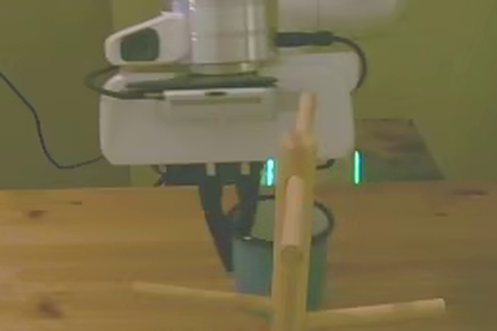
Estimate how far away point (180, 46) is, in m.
0.54
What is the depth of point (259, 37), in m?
0.54
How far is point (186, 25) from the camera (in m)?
0.54
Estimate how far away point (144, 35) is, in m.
0.55
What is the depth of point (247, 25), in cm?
53.5
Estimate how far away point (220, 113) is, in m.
0.58
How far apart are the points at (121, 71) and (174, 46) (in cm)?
4.9
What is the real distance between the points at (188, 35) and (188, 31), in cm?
0.3
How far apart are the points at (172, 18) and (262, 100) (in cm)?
9.2
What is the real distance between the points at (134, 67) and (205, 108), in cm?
6.3
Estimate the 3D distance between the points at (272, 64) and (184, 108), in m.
0.07
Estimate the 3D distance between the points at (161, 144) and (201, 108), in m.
0.04
